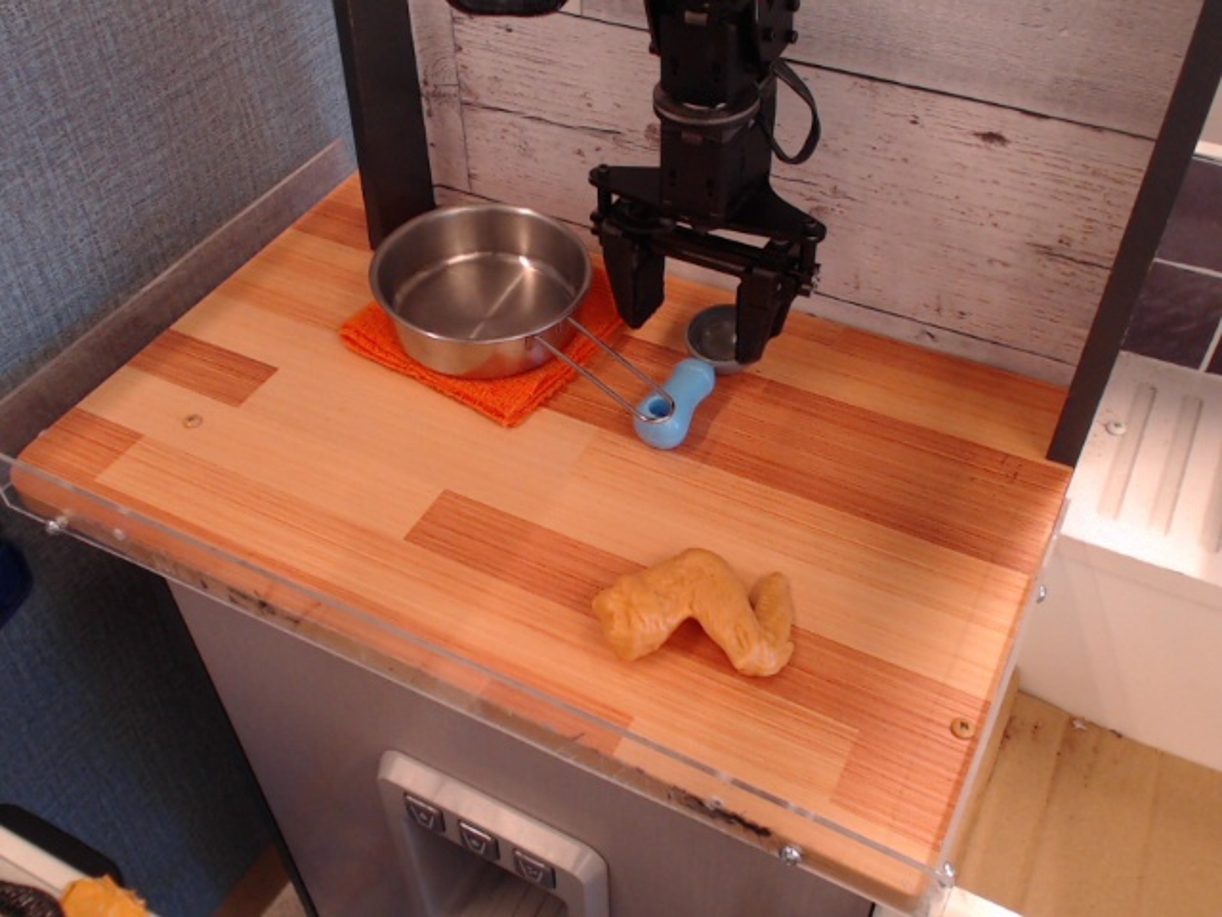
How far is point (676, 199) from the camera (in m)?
0.460
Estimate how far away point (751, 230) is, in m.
0.453
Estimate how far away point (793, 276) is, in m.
0.462
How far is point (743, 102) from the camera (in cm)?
43.2
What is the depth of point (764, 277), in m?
0.458
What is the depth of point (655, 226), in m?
0.488
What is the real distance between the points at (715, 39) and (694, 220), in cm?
7.4
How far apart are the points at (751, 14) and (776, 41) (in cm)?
1.6
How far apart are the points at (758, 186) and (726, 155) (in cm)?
4.2
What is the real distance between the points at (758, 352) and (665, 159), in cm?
9.0
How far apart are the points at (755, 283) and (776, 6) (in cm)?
10.4
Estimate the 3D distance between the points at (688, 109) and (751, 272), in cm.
7.0
